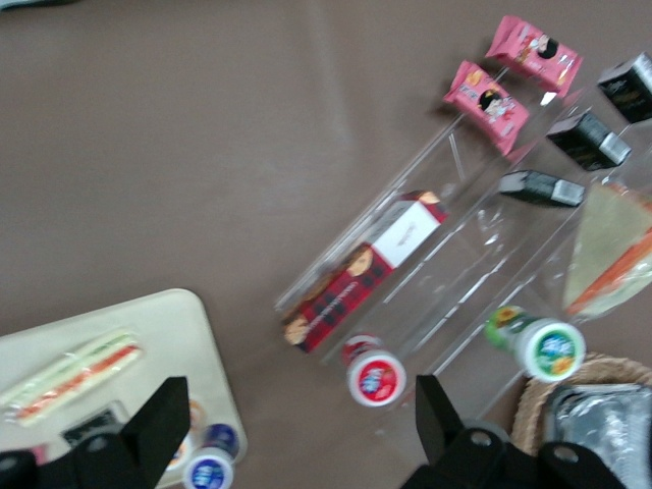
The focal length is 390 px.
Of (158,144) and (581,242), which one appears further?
(158,144)

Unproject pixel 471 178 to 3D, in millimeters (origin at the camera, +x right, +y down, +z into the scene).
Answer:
(206, -97, 572)

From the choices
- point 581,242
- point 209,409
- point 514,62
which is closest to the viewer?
point 581,242

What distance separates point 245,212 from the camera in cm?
54.4

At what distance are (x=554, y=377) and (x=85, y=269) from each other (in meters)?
0.570

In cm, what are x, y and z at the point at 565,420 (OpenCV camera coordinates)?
(32.1, 23.9, 53.0)

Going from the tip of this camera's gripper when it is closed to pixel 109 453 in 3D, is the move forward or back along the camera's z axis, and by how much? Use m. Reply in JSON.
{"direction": "back", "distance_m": 0.063}

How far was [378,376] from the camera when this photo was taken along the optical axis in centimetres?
40.1

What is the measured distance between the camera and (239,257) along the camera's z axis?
546mm

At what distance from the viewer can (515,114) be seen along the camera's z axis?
508 millimetres

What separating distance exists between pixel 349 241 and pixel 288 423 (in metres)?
0.277

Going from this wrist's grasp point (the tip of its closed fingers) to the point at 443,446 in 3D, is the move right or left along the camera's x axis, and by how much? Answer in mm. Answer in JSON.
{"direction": "right", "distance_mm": 40}

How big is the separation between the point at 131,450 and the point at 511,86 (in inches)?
24.80

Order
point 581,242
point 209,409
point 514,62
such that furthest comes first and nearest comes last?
point 209,409 > point 514,62 > point 581,242

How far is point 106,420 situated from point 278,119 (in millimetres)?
463

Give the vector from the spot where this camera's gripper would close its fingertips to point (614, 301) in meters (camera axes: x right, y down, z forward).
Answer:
(0.311, 0.006, 0.258)

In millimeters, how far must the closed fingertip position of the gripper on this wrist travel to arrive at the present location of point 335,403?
453

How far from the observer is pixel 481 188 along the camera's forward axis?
574 mm

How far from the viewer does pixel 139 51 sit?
51.9cm

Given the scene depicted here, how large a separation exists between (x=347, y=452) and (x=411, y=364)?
0.161 meters

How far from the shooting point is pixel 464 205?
0.574m

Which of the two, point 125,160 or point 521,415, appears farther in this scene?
point 521,415

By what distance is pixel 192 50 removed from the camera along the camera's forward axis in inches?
20.68

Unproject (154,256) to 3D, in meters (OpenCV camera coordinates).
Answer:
(-0.241, 0.015, 0.535)

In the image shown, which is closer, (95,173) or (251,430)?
(95,173)

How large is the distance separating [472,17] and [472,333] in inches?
18.14

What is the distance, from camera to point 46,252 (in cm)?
52.0
